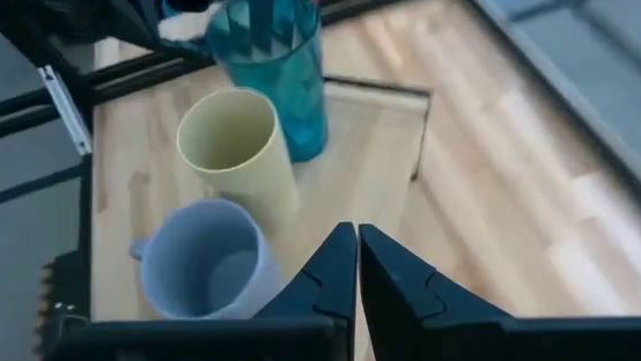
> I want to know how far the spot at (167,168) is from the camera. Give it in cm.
61.8 cm
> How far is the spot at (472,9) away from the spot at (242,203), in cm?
63.0 cm
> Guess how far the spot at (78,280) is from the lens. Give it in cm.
53.1 cm
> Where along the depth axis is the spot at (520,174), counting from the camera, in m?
0.523 m
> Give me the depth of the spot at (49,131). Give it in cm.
74.7 cm
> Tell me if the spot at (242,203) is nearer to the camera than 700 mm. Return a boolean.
true
